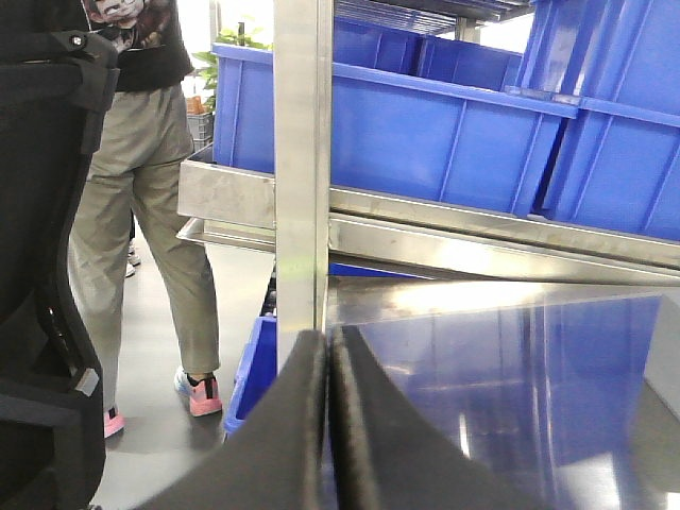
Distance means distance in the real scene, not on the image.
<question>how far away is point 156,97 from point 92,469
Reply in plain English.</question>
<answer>Straight line: 94 centimetres.</answer>
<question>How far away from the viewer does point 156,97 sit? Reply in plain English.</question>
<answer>Around 138 centimetres.</answer>
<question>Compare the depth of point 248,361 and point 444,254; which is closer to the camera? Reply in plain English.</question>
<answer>Point 444,254 is closest.</answer>
